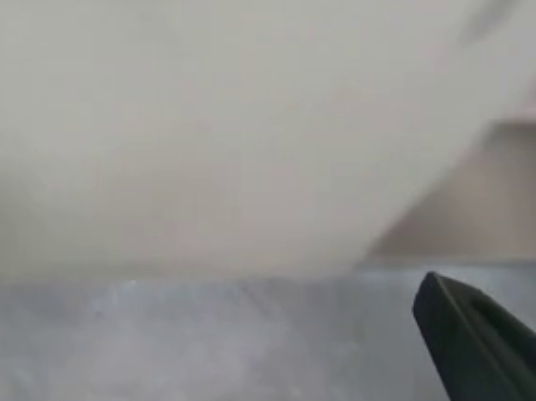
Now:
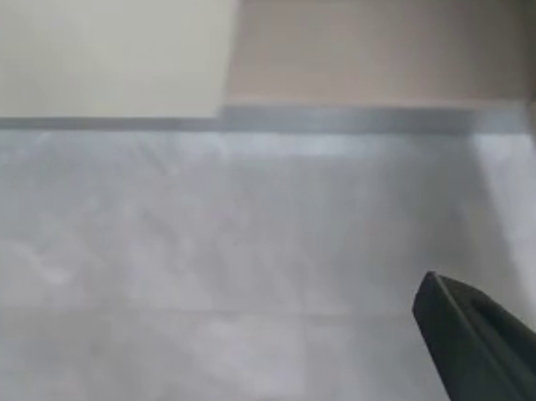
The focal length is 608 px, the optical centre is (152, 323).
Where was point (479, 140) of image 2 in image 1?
out of view
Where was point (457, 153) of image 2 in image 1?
out of view
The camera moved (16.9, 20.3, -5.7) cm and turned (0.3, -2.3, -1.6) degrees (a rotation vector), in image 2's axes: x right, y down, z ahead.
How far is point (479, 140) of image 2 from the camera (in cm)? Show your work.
In image 1: out of view, so can't triangulate
Estimated depth ≈ 83.6 cm
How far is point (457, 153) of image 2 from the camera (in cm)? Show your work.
In image 1: out of view, so can't triangulate
Estimated depth ≈ 83.1 cm
